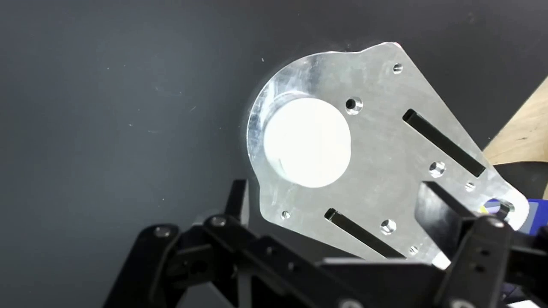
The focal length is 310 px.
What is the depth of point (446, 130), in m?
0.280
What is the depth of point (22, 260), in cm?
30.9
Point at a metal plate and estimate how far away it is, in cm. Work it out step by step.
Pixel: (371, 193)
Edge pixels: (297, 232), (447, 108)
Size in the image = sqrt((447 - 297)^2 + (232 - 108)^2) = 195 px
True size: about 17.4 cm
Depth = focal length * true size / size in the image = 310 * 17.4 / 195 = 27.7 cm
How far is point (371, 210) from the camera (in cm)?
29.7
